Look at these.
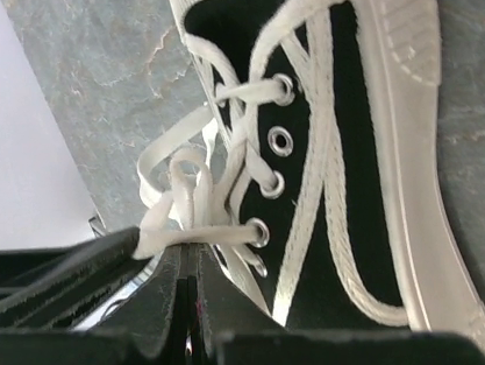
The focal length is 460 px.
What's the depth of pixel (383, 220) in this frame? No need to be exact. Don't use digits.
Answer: fourteen centimetres
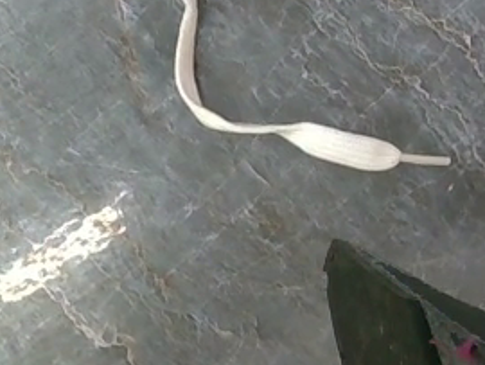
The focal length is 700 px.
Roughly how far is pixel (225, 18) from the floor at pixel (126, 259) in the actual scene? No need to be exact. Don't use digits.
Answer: nine centimetres
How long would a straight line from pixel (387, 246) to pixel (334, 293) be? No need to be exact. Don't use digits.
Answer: ten centimetres
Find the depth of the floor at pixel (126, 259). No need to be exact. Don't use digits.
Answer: twenty-four centimetres
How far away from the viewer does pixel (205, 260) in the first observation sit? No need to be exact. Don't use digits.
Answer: twelve centimetres
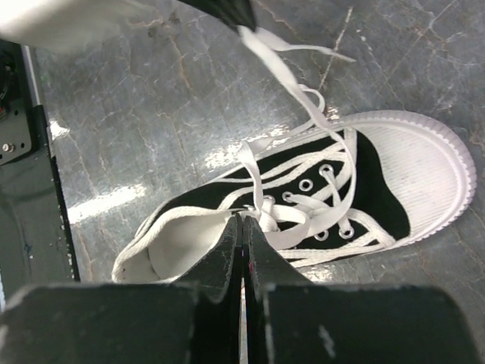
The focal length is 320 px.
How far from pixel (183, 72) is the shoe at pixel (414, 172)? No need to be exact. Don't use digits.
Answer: twenty-one centimetres
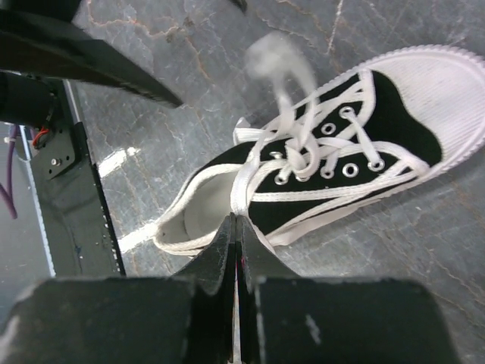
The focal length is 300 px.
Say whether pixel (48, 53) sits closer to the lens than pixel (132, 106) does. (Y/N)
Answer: Y
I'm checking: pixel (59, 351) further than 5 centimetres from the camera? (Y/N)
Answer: N
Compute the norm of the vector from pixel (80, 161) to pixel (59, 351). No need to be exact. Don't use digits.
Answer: forty centimetres
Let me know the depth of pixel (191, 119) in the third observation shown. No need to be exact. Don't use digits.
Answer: twenty-nine centimetres
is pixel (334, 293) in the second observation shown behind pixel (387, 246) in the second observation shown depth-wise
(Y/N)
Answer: N
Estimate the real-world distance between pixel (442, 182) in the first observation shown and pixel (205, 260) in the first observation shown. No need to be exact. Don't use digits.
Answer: ten centimetres
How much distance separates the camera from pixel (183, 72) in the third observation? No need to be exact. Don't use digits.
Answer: thirty centimetres
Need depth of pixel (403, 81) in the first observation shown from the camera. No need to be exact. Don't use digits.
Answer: thirteen centimetres
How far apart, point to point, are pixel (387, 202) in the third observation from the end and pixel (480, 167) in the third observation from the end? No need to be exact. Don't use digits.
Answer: three centimetres
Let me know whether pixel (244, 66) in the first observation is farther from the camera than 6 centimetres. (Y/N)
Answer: Y
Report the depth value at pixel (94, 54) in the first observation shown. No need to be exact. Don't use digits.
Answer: thirty-five centimetres
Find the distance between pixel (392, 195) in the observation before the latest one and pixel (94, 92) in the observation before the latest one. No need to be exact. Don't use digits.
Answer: thirty-one centimetres
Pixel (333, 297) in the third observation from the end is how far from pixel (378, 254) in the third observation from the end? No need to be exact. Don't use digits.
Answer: nine centimetres
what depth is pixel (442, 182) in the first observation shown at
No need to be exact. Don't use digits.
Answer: seventeen centimetres
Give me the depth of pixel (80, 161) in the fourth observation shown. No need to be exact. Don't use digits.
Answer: thirty-eight centimetres
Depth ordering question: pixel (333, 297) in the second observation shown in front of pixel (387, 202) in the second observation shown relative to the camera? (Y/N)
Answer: Y
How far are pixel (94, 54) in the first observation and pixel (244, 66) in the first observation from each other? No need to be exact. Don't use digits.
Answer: twenty-five centimetres
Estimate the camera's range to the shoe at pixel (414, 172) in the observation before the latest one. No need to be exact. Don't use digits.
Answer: nineteen centimetres
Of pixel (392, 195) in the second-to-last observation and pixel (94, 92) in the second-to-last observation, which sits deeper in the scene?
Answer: pixel (94, 92) in the second-to-last observation
